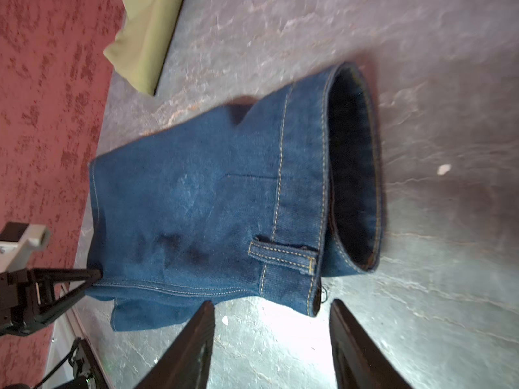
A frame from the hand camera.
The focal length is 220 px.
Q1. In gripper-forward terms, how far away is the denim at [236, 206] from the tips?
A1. The denim at [236, 206] is 11.1 cm ahead.

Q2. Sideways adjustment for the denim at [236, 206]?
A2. 3.1 cm to the left, more or less.

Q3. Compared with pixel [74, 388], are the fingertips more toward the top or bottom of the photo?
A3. The fingertips are closer to the top edge than pixel [74, 388].

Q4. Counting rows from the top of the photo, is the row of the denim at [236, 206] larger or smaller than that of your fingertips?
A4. The row number is smaller for the denim at [236, 206].

